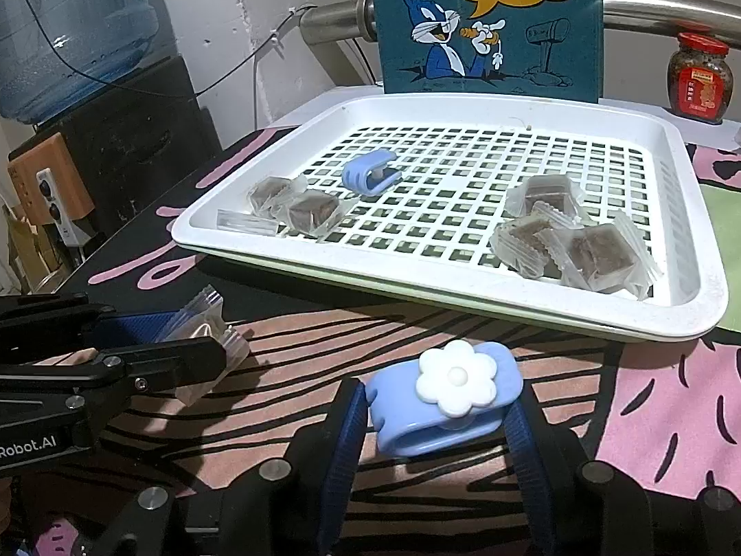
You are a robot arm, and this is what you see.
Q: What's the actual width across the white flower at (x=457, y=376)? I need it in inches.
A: around 0.9 inches
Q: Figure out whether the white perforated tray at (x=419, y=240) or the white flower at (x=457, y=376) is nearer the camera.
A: the white flower
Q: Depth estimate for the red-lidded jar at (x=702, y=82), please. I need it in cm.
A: around 36.5 centimeters
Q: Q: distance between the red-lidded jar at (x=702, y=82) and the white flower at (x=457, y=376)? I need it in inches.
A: around 18.3 inches
